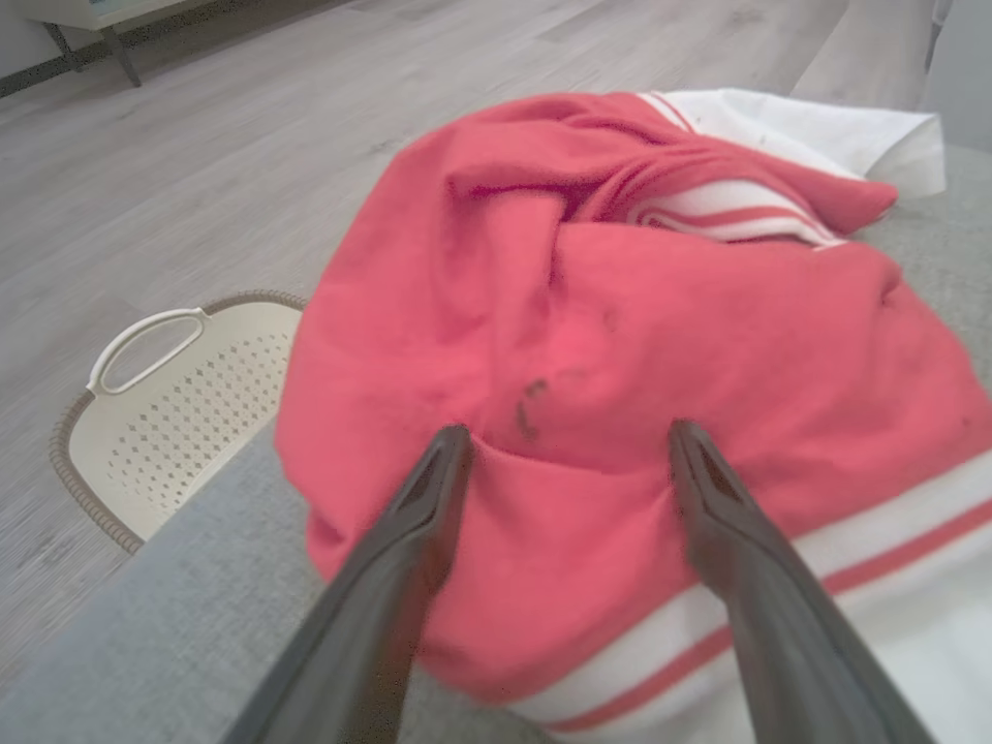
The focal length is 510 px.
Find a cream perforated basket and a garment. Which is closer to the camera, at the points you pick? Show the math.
Cream perforated basket: at (176, 403), depth ≈ 49.3 cm
Garment: at (631, 340), depth ≈ 9.8 cm
Compare the depths: 9.8 < 49.3
Closer to the camera: garment
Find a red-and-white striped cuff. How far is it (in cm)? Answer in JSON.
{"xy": [889, 527], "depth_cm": 8.6}
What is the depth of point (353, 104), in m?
1.134
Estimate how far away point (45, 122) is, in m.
1.135
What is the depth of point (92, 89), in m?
1.245
